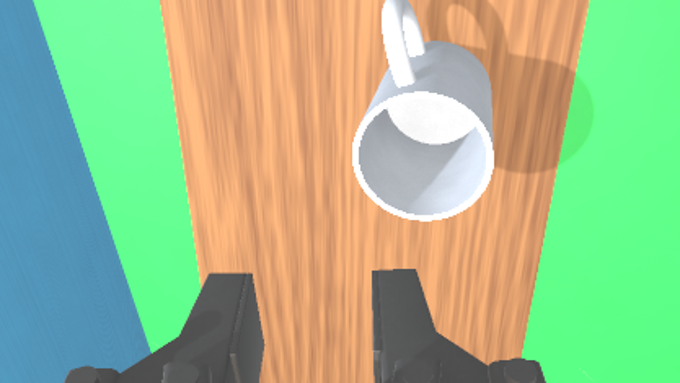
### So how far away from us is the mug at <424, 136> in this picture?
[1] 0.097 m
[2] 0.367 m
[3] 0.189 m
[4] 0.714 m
2

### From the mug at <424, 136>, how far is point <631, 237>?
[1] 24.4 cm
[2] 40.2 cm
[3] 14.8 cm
3

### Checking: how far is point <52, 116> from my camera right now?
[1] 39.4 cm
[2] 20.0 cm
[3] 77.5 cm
3

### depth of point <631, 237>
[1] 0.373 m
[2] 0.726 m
1

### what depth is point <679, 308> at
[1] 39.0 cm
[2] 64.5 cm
1

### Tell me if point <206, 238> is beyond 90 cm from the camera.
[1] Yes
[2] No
2

